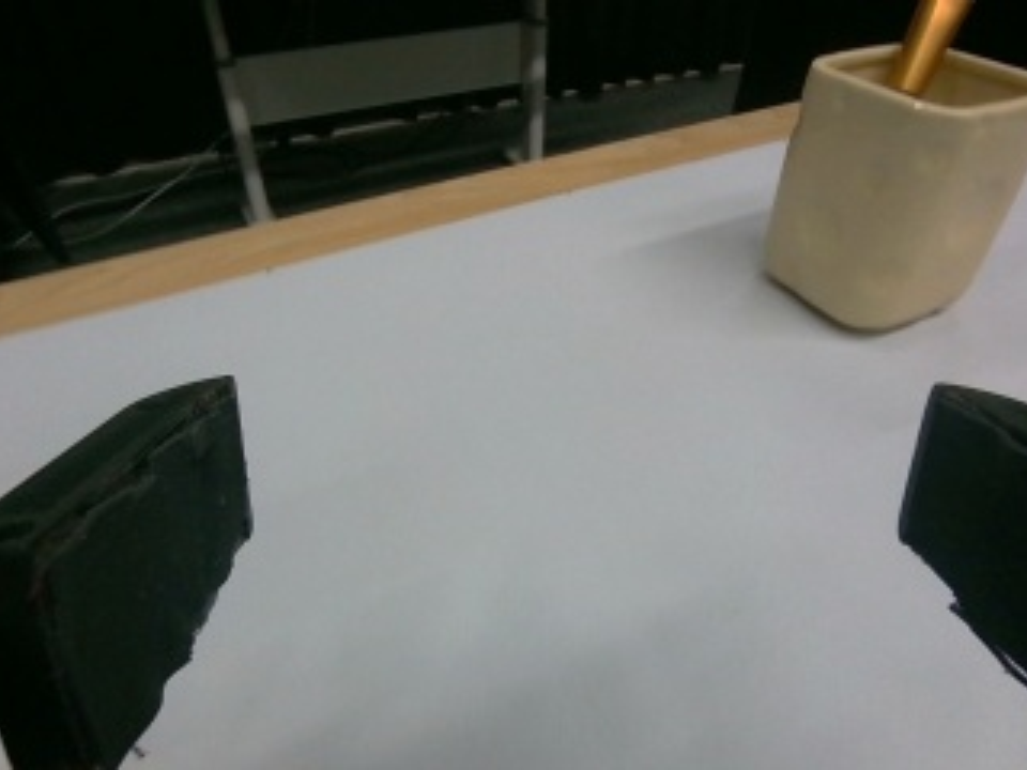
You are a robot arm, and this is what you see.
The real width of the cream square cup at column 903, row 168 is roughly 3.9 inches.
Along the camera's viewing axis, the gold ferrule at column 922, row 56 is 12.8 inches out.
